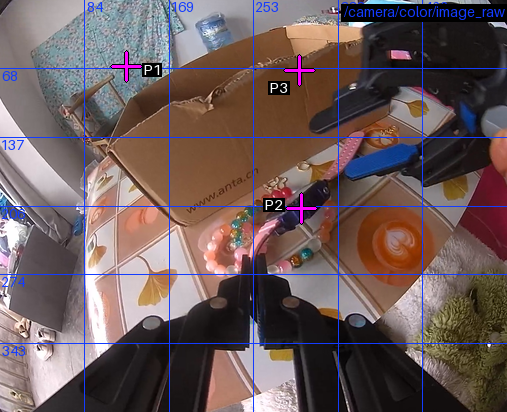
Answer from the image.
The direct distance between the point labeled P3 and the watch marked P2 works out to 13 cm.
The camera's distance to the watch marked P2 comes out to 11 cm.
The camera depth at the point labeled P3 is 15 cm.
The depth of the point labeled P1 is 123 cm.
